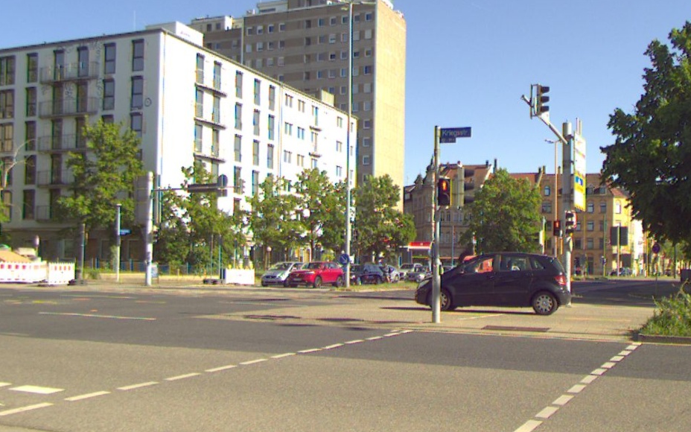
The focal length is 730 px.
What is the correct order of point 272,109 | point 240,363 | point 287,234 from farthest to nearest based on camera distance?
1. point 272,109
2. point 287,234
3. point 240,363

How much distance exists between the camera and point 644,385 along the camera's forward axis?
7758 mm

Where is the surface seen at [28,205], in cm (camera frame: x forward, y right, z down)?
(6509, -2742, -76)

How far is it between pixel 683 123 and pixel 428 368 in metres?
36.5

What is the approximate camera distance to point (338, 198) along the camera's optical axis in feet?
229

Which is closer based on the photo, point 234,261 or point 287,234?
point 234,261

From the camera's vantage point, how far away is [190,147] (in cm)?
6113

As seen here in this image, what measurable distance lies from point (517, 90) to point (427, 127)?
5.93 meters

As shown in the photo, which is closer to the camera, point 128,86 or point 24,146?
point 128,86

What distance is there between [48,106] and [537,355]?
59.8 metres

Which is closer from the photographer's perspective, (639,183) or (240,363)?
(240,363)

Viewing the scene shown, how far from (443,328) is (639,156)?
30965 millimetres

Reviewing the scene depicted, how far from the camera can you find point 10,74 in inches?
2517

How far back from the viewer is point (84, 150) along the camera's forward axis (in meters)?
60.2

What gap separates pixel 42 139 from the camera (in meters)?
62.2

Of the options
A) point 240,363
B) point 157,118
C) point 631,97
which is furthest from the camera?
point 157,118

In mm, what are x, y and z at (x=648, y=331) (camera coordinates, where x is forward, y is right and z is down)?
(12249, 5185, 1889)

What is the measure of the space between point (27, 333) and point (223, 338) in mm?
3063

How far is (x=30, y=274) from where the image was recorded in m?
39.9

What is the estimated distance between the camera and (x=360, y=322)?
560 inches

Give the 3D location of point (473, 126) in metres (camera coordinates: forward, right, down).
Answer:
(14.97, 2.62, -1.75)

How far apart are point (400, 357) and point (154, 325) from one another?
5279 mm

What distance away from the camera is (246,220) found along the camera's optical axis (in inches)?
2695
